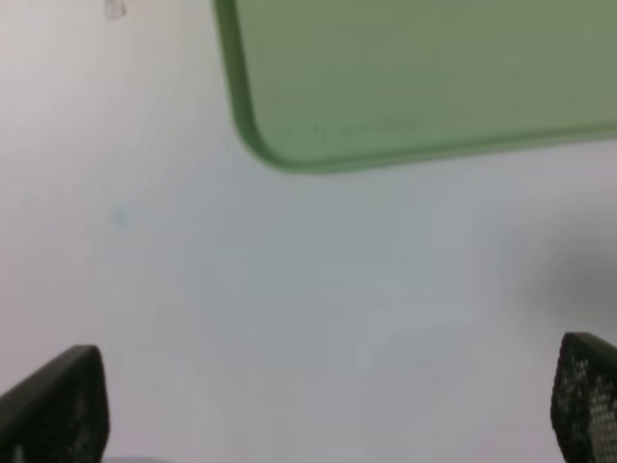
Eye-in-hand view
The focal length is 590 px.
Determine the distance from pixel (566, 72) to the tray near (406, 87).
Approximately 7.9cm.
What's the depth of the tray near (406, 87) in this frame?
Somewhere near 30.3cm.
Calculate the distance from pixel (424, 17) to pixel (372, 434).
Somewhere around 23.9cm.
